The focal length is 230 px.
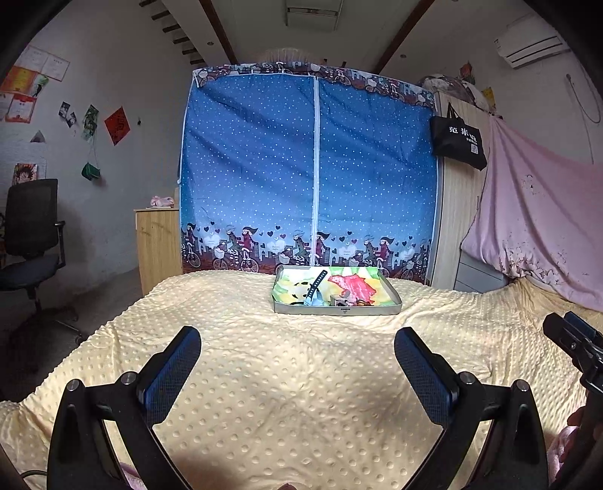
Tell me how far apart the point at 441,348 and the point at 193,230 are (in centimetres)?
129.3

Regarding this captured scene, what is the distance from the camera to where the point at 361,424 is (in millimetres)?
264

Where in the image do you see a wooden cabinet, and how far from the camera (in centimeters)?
(158,245), 143.2 centimeters

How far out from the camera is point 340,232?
1221 millimetres

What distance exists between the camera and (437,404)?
2.43 inches

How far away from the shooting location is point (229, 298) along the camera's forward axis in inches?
24.12

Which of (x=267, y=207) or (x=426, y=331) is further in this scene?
(x=267, y=207)

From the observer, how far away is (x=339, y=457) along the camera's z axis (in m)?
0.213

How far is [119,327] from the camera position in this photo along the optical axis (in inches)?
15.44

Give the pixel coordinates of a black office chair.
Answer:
(32,234)

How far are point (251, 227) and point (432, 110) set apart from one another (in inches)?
55.20

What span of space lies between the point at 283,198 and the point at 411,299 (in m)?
0.826

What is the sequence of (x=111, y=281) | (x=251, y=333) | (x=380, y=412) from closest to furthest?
(x=380, y=412)
(x=251, y=333)
(x=111, y=281)

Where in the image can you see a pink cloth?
(539, 226)

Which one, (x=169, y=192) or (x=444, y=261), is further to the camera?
(x=169, y=192)

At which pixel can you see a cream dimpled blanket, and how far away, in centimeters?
(302, 377), 36.2 centimeters

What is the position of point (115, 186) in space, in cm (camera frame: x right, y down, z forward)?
(-189.0, -79.4, 176.1)

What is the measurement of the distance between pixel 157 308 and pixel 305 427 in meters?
0.481

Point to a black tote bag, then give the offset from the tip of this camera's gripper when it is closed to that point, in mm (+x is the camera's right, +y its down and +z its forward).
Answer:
(458,141), offset (940, -743, 847)

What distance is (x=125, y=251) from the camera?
2.060 m

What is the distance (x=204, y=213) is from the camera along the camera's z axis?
121.1cm

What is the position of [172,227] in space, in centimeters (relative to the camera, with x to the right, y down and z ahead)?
(-85.1, -24.2, 139.9)

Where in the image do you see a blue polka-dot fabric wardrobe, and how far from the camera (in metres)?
[309,170], 1.164 metres
